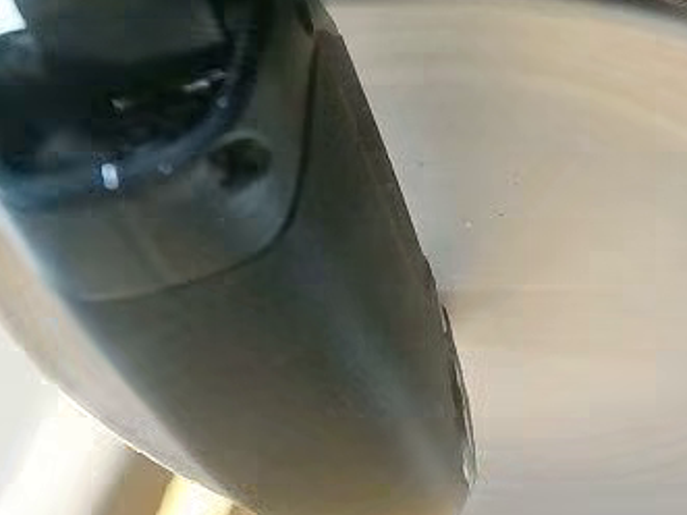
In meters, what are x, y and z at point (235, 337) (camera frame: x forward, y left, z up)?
(0.070, 0.011, -0.009)

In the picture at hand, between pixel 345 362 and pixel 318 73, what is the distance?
0.032m

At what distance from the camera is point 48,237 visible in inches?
2.85

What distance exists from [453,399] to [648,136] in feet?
0.179

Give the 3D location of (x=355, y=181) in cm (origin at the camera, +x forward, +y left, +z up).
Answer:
(6.7, -0.2, 0.8)

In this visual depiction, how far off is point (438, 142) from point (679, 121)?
0.132 feet

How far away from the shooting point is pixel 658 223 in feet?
0.381

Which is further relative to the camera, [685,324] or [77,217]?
[685,324]

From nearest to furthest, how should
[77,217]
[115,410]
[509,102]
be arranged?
[77,217] < [509,102] < [115,410]

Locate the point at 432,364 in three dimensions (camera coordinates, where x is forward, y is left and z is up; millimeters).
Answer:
(89, -13, -15)

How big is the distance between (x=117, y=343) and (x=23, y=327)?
3.50 inches

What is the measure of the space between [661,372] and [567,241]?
4.3cm

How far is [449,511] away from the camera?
103mm

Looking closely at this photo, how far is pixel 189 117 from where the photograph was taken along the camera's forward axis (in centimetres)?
6.1

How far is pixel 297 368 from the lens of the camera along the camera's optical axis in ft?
0.239

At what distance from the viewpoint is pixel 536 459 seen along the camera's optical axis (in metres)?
0.168

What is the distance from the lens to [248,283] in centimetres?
6.5

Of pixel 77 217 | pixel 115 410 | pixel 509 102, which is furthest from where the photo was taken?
pixel 115 410

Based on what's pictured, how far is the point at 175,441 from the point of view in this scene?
0.093 meters

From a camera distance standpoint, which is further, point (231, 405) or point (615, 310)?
point (615, 310)

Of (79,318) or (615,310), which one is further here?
(615,310)

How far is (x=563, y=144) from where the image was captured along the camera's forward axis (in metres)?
0.106

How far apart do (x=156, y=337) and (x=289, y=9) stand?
3.8 centimetres
